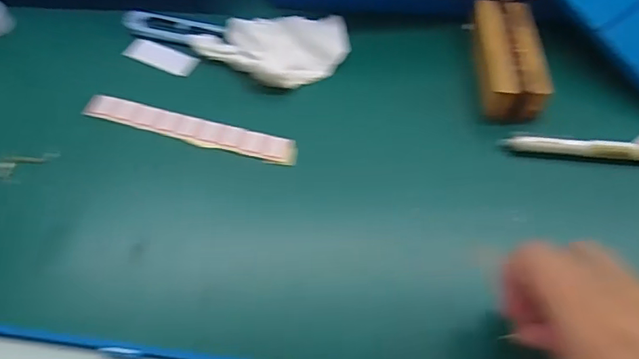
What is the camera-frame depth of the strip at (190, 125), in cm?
33.7
